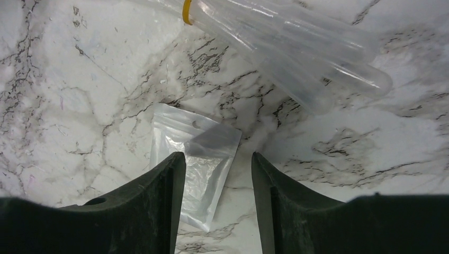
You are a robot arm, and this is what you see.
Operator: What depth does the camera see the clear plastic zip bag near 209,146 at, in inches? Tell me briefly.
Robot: Close to 6.2 inches.
